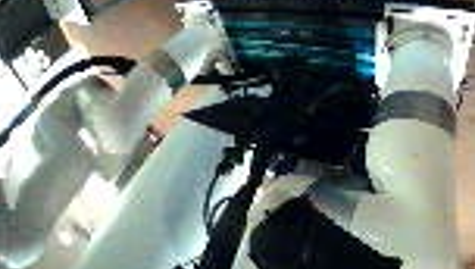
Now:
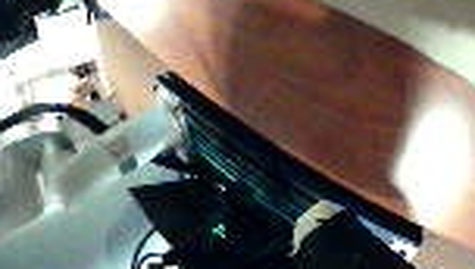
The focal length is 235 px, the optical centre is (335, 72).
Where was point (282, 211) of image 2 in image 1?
[342, 58]
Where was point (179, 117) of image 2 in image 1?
[215, 20]
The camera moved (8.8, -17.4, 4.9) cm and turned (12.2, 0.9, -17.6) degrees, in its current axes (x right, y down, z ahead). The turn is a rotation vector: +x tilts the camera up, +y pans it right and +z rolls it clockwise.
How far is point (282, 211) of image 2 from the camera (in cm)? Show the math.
Same point in image 1: (342, 58)
Lens distortion: too large to triangulate
Estimated depth ≈ 36.4 cm
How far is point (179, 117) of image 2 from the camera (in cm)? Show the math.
Same point in image 1: (215, 20)
Lens distortion: too large to triangulate
Estimated depth ≈ 42.3 cm
